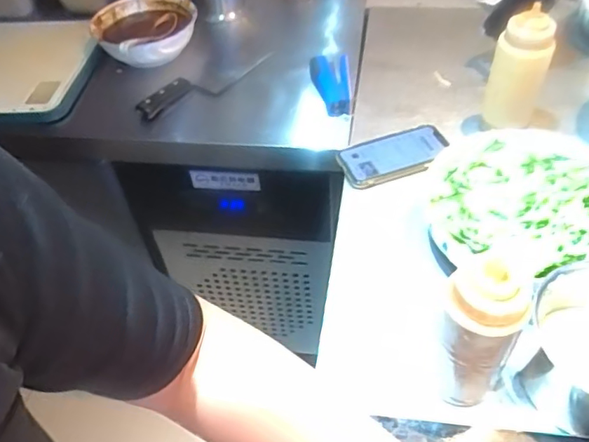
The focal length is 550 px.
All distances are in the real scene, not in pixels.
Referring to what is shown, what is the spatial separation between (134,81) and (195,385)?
0.707 metres

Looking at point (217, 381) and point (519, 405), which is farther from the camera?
point (519, 405)

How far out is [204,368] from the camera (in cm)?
35.1

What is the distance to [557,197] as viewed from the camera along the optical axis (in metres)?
0.599

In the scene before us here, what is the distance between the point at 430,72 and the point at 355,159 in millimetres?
249

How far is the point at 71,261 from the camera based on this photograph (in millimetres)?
240

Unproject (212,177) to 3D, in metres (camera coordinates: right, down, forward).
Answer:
(-0.128, -0.068, 0.863)

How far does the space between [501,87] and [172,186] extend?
1.676 feet

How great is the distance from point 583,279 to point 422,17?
665 millimetres

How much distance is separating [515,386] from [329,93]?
481mm

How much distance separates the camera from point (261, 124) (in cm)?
82.3

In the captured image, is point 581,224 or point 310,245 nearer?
point 581,224

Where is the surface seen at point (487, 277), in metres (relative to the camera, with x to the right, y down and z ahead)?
(0.146, 0.043, 0.417)

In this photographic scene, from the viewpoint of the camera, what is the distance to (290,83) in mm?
865

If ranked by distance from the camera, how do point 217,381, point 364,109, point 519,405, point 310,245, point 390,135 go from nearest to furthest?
point 217,381 < point 519,405 < point 390,135 < point 364,109 < point 310,245

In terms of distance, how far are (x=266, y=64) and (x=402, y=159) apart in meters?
0.307

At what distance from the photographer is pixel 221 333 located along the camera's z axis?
1.217ft

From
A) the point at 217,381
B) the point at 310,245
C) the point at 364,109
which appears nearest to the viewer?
the point at 217,381

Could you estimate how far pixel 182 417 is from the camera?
36.5cm

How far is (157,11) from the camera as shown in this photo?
975 millimetres

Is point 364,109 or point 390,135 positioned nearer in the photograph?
point 390,135

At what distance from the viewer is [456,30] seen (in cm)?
95.6

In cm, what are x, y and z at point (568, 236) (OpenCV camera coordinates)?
(28.0, 1.5, 56.3)
